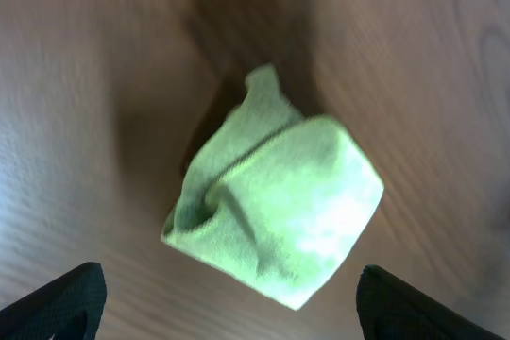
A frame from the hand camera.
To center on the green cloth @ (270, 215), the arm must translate right.
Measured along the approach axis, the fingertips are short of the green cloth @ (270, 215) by 11 centimetres.
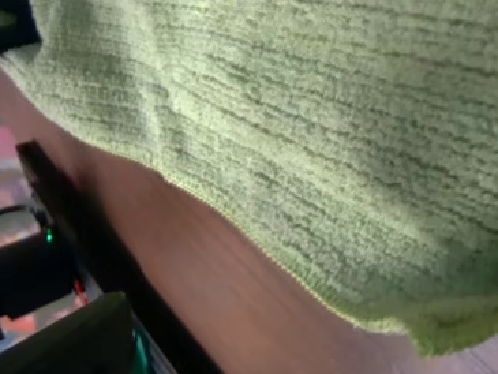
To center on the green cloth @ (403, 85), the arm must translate right.
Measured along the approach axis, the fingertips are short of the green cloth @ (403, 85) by 2 centimetres.
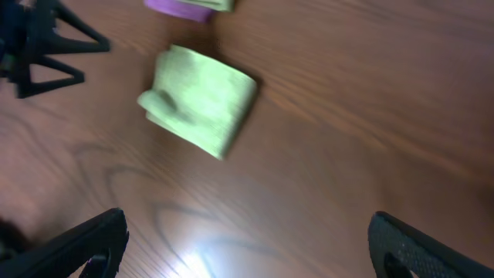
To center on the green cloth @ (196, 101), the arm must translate left.
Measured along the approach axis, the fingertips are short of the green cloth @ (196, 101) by 29 centimetres.
